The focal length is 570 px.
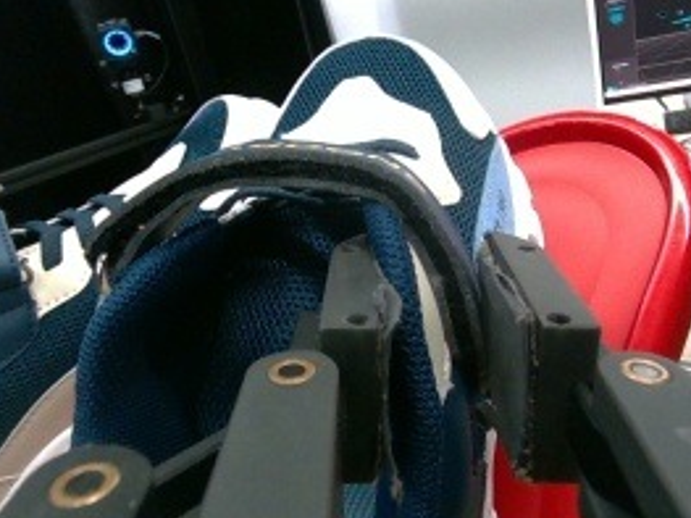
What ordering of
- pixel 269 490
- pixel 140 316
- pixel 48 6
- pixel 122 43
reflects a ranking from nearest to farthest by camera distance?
pixel 269 490, pixel 140 316, pixel 48 6, pixel 122 43

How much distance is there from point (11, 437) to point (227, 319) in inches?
4.40

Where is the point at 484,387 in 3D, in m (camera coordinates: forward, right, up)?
(0.095, 0.024, -0.022)

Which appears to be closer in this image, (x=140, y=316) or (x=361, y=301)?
(x=361, y=301)

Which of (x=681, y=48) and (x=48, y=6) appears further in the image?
(x=681, y=48)

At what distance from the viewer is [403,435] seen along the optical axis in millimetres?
89

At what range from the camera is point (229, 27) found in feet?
4.533

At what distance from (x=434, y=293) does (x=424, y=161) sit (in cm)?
4.2

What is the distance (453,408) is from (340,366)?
0.027m

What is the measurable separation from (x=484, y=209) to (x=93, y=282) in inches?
5.20

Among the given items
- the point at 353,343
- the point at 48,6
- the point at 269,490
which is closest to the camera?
the point at 269,490

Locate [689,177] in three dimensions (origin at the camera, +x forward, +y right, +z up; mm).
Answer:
(208, 132, 31)

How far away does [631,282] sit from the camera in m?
0.198

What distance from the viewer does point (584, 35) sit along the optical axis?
1.363m

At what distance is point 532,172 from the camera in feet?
0.848

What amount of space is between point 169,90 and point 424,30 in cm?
70.4

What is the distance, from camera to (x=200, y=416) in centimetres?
12.5

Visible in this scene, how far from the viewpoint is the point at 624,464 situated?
5.9cm

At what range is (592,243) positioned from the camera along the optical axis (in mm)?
220

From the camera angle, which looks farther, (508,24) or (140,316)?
(508,24)

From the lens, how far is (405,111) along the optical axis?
0.487 feet

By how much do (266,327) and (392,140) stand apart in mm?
52

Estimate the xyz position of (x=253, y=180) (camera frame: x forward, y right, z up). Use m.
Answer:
(0.096, -0.015, 0.013)
